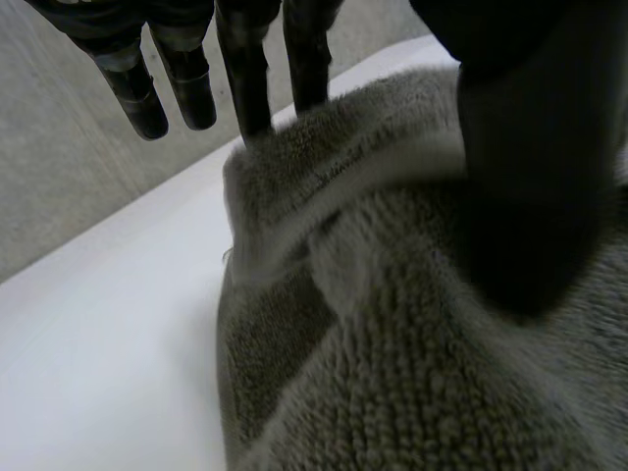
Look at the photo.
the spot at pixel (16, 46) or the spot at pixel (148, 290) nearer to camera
The spot at pixel (148, 290).
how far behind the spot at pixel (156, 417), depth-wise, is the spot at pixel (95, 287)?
Roughly 6.9 inches.
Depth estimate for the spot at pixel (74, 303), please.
Roughly 14.7 inches.
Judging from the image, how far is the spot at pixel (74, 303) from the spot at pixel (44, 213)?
Roughly 9.2 inches.
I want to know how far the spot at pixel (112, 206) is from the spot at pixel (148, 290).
Roughly 12.2 inches.
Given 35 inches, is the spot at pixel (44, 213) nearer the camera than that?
Yes.
